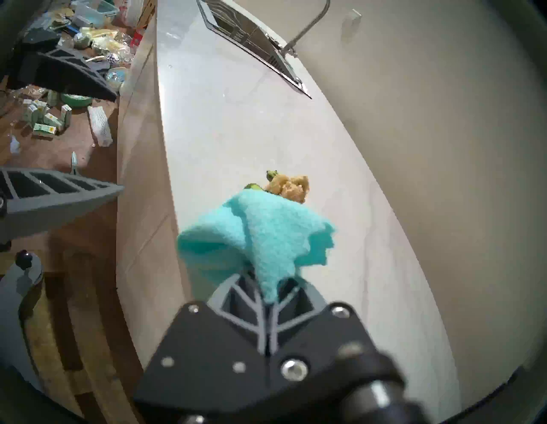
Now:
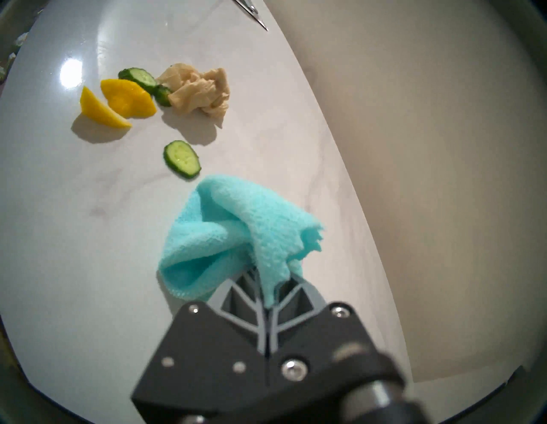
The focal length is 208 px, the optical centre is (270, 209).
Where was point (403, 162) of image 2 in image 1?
[449, 199]
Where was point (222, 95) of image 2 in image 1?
[305, 192]
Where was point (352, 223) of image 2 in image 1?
[405, 266]
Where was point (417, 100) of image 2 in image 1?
[454, 139]
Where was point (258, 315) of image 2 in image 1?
on the gripper
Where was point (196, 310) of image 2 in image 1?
on the gripper
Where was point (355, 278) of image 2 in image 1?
[411, 318]
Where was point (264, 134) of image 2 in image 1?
[327, 204]
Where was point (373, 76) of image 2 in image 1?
[409, 121]
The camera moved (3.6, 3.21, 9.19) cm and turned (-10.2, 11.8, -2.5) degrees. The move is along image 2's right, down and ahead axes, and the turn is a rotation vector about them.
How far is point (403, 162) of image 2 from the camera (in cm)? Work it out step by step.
In image 1: (449, 199)
Lens distortion: too large to triangulate
Estimated depth: about 80.2 cm
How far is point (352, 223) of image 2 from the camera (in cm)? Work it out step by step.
In image 1: (405, 266)
Lens distortion: too large to triangulate
Estimated depth: about 54.1 cm
